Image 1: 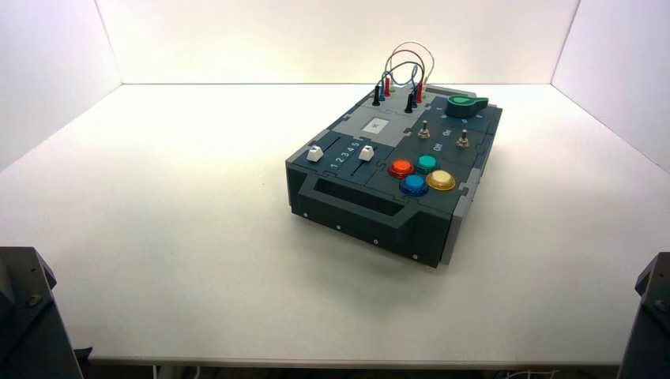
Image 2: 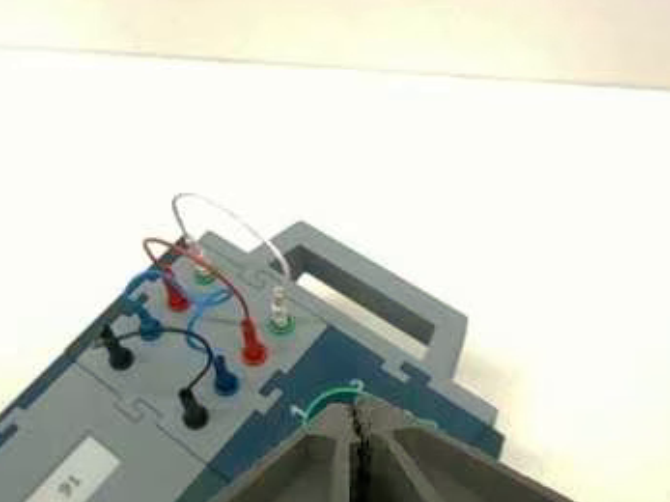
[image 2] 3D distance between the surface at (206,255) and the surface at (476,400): 18 cm
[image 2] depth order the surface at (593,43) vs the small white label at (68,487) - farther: the surface at (593,43)
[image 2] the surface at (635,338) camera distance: 53 cm
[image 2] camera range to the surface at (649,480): 47 cm
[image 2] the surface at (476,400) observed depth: 42 cm
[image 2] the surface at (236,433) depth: 42 cm
